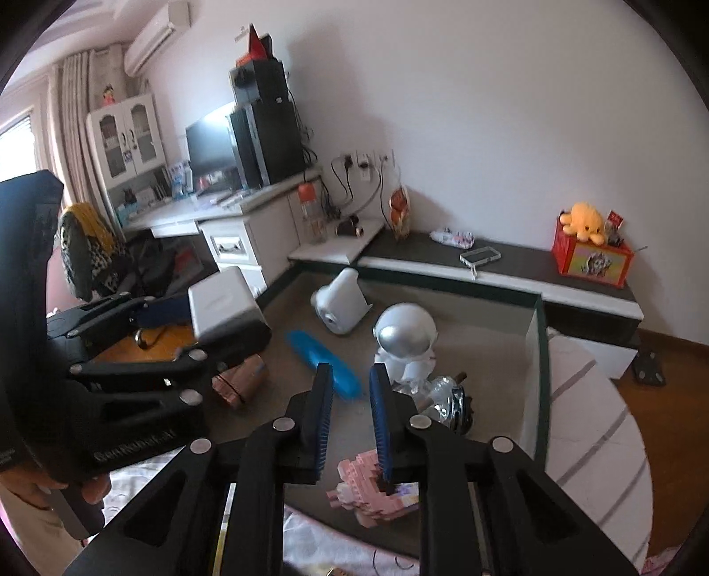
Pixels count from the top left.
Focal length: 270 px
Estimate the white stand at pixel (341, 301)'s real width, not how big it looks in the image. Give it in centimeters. 5.0 centimeters.
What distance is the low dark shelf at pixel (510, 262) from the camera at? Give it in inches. 34.9 inches.
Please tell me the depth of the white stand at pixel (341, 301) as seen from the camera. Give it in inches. 10.5 inches.
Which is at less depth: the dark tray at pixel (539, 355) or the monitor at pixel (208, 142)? The dark tray.
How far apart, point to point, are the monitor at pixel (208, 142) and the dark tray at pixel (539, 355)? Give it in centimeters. 162.9 centimeters.
